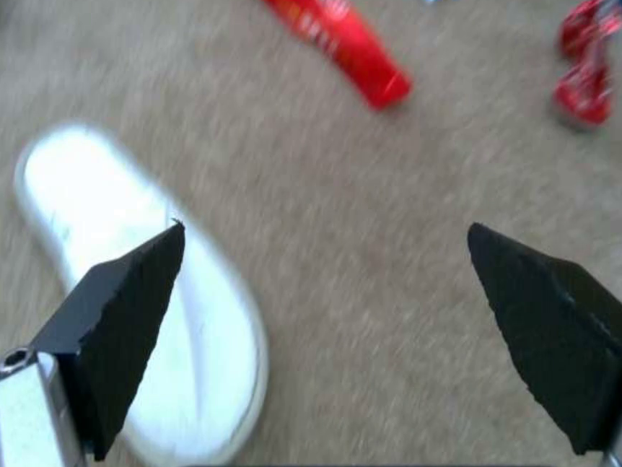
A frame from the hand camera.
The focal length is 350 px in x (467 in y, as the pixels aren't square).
farther from viewpoint point (231,224) vs point (233,43): point (233,43)
depth reading for point (514,385) (metres): 0.25
distant one of point (198,188), point (151,55): point (151,55)
farther from viewpoint point (21,184) vs point (288,3): point (288,3)
point (231,224) distance from point (198,188) (metres): 0.04
